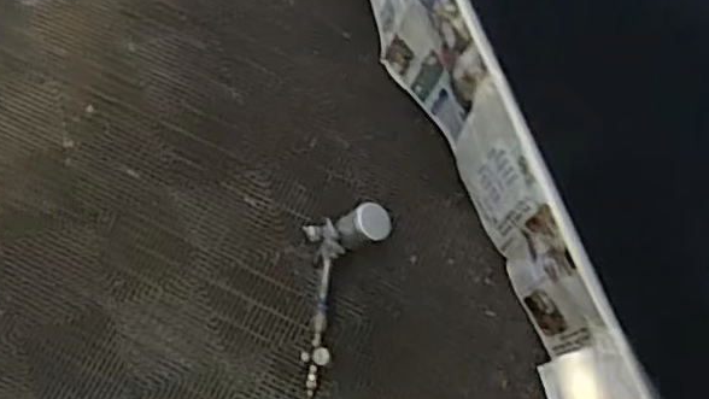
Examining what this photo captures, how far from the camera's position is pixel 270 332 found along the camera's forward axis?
1541 mm

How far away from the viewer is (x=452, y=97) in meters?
1.552

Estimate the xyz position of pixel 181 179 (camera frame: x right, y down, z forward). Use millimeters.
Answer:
(-407, -43, 1692)

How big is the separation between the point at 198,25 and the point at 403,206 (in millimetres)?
684

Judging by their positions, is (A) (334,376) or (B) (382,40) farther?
(B) (382,40)

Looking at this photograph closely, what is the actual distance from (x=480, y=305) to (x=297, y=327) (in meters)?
0.412

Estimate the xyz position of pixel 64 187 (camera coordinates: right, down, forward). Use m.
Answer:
(-0.680, -0.024, 1.679)

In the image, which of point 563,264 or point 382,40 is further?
point 382,40

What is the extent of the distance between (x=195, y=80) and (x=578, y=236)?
0.998 meters

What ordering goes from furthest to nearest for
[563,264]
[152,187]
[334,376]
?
[152,187], [334,376], [563,264]

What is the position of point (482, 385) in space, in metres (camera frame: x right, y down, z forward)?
(0.275, 0.401, 1.517)

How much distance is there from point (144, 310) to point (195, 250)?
0.178 m

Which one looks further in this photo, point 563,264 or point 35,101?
point 35,101

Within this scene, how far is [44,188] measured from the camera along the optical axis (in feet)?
5.504

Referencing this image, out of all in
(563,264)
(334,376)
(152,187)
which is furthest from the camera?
(152,187)

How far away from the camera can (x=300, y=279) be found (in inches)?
61.98

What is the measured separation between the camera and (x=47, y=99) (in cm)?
173.1

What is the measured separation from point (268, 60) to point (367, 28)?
249 millimetres

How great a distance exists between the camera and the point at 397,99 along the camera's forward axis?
5.596 feet

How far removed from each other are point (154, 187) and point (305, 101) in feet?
1.339

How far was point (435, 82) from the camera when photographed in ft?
5.211

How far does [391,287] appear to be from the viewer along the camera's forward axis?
1605 mm

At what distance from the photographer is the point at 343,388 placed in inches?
59.83
